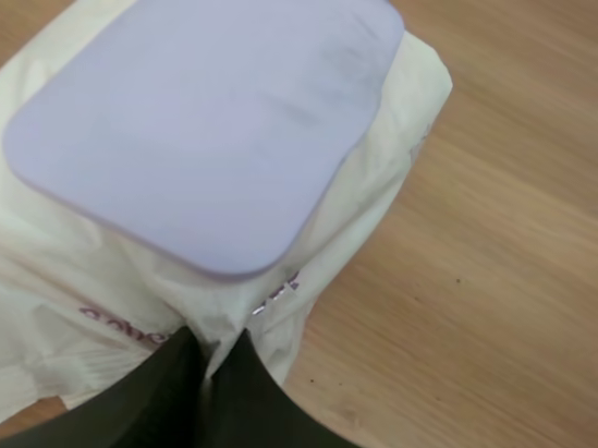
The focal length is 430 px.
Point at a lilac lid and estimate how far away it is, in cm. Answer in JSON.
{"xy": [202, 125], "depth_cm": 10.4}
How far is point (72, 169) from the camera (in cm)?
9.6
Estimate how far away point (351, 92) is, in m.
0.120
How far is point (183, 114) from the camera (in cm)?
10.5
